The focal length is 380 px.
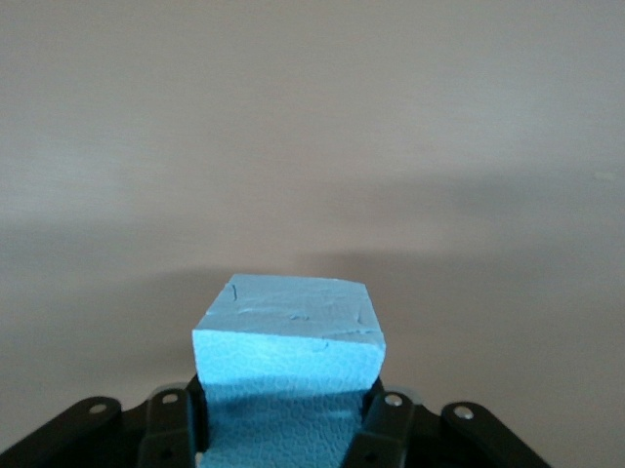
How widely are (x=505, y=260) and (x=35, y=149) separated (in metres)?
0.319

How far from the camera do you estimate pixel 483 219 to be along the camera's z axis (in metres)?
0.263

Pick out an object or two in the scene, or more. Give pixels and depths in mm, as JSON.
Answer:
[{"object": "blue block", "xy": [289, 337], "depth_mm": 117}]

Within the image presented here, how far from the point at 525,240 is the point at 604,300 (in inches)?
3.22

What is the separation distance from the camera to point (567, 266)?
27.4cm

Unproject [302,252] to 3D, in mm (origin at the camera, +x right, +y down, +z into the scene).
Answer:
(-9, 9, 255)

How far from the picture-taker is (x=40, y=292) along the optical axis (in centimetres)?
24.4

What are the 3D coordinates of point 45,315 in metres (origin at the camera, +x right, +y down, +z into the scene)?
(-0.177, 0.051, 0.246)

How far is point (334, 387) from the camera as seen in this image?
0.400 feet

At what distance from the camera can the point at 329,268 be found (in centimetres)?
25.8

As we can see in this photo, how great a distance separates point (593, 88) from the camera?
25.8 centimetres

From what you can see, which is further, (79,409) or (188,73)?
(188,73)

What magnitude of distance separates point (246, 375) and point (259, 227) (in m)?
0.141

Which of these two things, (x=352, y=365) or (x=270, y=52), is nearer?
(x=352, y=365)

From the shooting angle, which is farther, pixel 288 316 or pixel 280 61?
pixel 280 61

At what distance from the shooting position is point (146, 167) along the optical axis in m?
0.240

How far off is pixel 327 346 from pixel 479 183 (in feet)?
0.632

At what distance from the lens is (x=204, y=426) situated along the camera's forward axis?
12.7 centimetres
